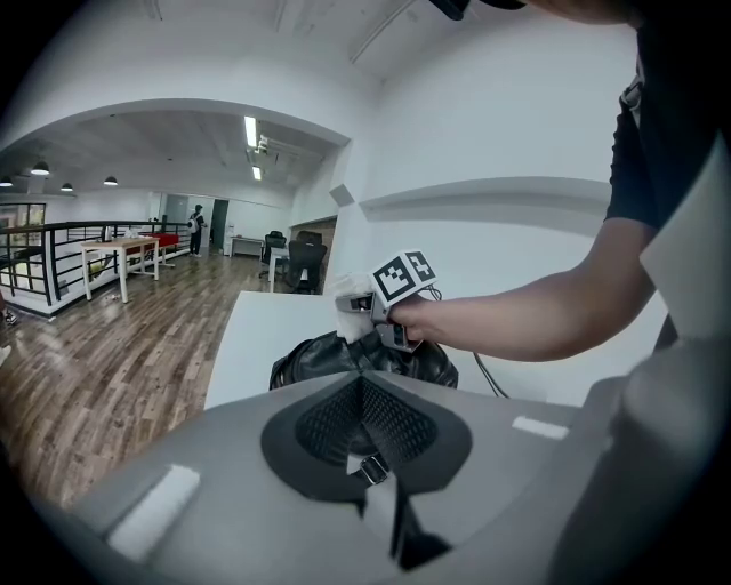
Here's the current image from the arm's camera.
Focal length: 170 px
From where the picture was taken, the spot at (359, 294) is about 32 centimeters away.
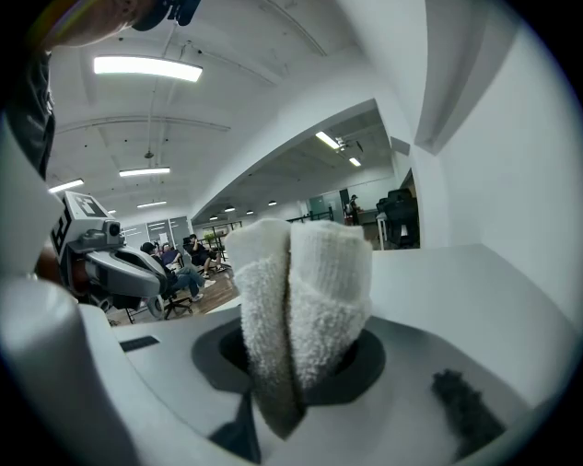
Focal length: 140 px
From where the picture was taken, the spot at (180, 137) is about 256 centimeters away.
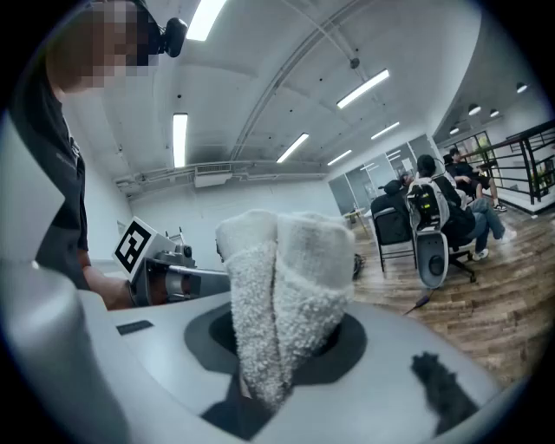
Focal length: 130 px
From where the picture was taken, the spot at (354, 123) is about 396 centimeters away.
